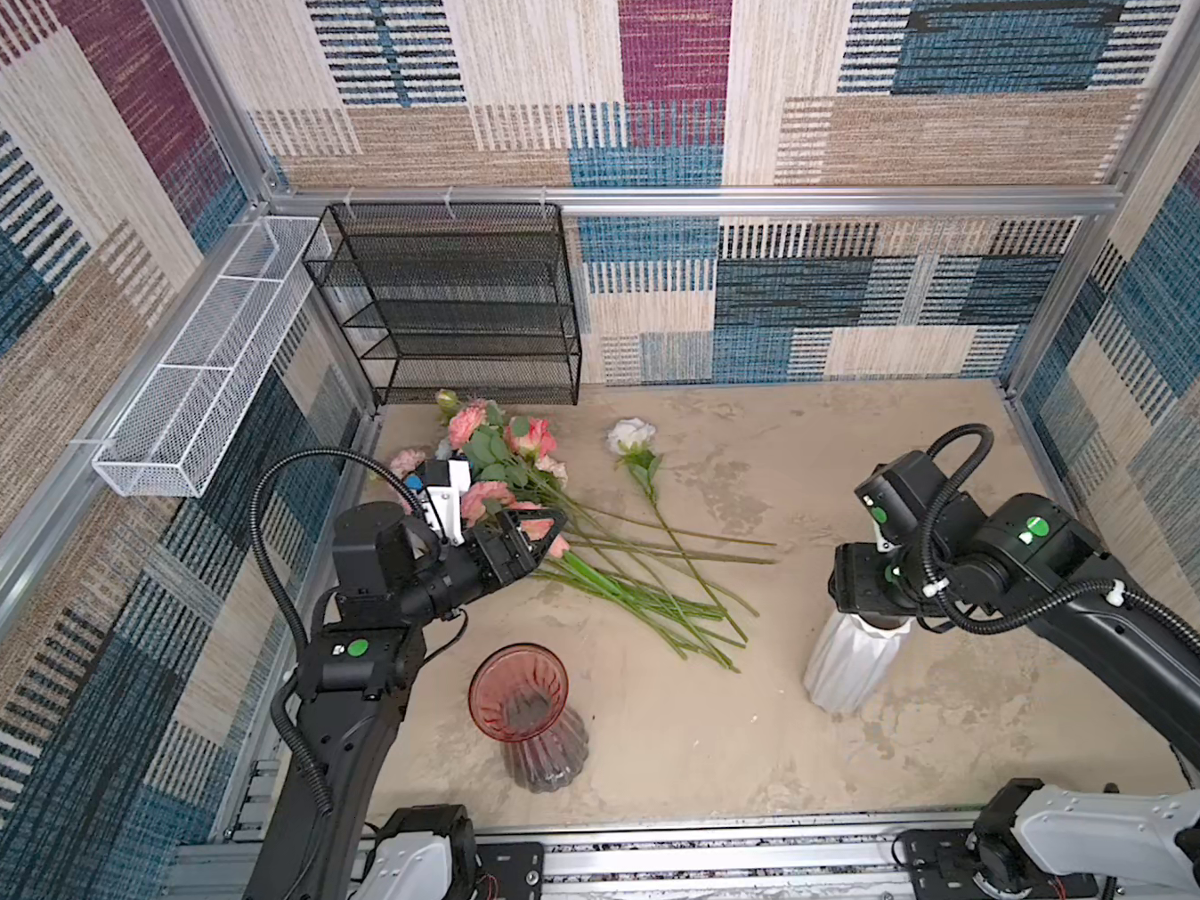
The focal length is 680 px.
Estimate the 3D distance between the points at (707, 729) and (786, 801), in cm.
12.2
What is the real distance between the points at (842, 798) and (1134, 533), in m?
0.58
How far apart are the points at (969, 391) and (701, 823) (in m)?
0.88
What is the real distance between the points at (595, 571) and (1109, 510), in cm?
78.7
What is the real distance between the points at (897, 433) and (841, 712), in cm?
51.8
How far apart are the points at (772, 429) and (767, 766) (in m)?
0.56
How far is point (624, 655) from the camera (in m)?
0.91
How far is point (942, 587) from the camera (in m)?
0.50
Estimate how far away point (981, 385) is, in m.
1.27
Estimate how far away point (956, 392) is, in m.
1.25
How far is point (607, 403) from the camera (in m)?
1.23
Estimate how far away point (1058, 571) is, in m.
0.47
